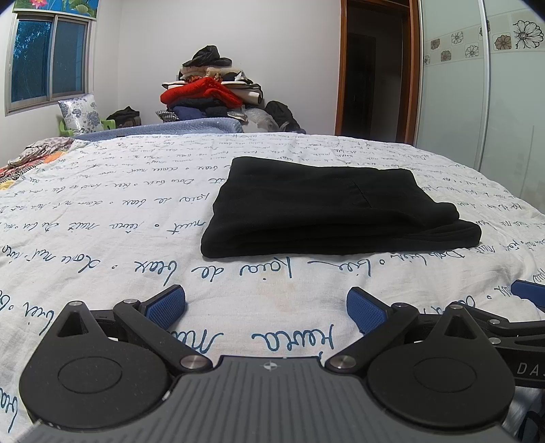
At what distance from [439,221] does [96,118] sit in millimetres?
2583

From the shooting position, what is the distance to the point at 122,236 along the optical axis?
198mm

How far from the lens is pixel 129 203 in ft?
0.874

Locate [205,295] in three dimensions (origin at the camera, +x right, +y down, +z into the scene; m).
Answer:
(-0.038, 0.039, 0.145)

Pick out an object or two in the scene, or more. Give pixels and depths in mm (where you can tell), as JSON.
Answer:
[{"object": "dark doorway", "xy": [370, 68], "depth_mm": 2710}, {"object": "floral pillow", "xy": [80, 114], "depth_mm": 1631}, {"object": "wardrobe door", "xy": [477, 85]}, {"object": "red garment", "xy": [204, 92], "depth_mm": 1718}]

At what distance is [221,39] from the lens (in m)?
2.036

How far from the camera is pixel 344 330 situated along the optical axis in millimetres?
122

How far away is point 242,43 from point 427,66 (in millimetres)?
1804

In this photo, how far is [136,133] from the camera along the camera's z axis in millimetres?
1160

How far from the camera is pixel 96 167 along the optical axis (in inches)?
16.58

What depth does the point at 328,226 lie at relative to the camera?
0.185 metres

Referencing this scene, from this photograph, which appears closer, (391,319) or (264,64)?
(391,319)

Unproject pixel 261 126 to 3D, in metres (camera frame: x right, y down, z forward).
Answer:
(-0.057, -0.868, 2.020)

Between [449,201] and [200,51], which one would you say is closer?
[449,201]

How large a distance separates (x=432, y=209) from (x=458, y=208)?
0.407 ft

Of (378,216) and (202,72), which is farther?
(202,72)

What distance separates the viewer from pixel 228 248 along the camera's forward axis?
18.0cm

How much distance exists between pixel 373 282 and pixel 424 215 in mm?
110
